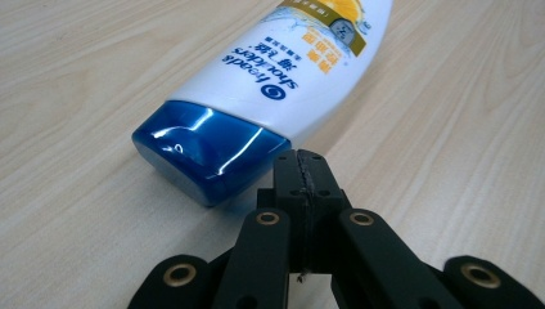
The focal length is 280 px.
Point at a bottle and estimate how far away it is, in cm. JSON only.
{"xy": [247, 110], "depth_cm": 11.0}
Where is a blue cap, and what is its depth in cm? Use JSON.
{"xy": [212, 151], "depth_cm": 10.3}
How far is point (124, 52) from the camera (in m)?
0.16
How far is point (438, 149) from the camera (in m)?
0.15
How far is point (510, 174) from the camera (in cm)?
14.9
